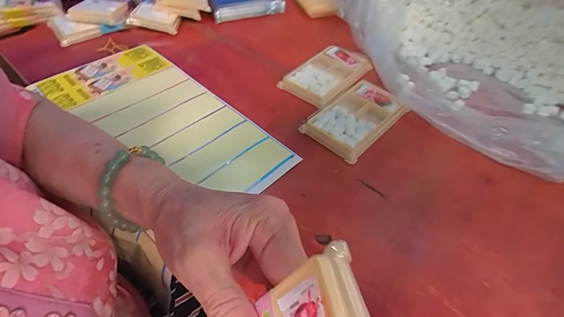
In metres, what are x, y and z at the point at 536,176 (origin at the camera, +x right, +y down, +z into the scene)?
(0.275, 0.020, 0.334)

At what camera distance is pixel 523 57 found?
486 millimetres

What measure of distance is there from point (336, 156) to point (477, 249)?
16.3 cm

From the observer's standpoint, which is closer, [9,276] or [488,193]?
[9,276]

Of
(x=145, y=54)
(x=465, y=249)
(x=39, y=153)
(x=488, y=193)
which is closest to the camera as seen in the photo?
(x=39, y=153)

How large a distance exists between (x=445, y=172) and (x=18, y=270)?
0.385 m

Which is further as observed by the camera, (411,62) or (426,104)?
(411,62)

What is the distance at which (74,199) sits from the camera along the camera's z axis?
0.253m

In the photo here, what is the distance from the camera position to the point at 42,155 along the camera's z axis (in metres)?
0.248

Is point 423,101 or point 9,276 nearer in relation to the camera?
point 9,276

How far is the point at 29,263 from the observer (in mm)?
201

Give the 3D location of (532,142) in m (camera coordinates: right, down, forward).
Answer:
(0.276, -0.018, 0.341)

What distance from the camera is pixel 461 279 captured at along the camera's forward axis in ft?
0.879

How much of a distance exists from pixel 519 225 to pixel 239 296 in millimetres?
293

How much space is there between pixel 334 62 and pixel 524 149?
27.1 centimetres

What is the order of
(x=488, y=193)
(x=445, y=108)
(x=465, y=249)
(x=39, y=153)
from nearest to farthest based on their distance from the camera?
(x=39, y=153), (x=465, y=249), (x=488, y=193), (x=445, y=108)

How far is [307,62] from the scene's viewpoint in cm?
46.5

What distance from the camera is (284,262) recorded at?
15.8cm

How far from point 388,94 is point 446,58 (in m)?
0.183

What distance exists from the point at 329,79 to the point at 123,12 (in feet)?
1.217

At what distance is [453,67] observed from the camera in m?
0.490

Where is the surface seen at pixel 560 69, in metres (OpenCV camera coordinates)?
(0.408, -0.130, 0.452)

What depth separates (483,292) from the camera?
0.861ft
